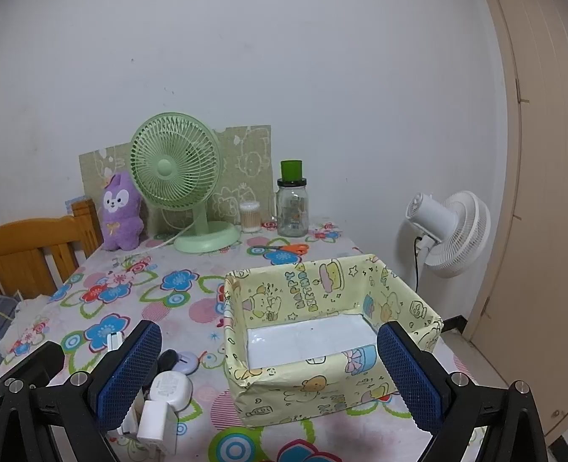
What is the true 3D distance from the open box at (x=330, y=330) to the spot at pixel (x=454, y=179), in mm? approx. 863 millimeters
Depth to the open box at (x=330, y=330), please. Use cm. approx. 32.3 centimeters
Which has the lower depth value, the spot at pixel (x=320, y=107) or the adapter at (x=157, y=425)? the adapter at (x=157, y=425)
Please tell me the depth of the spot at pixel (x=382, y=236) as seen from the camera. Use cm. approx. 86.4 centimeters
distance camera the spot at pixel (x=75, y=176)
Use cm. approx. 60.6 centimeters
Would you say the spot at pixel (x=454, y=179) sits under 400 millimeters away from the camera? nope
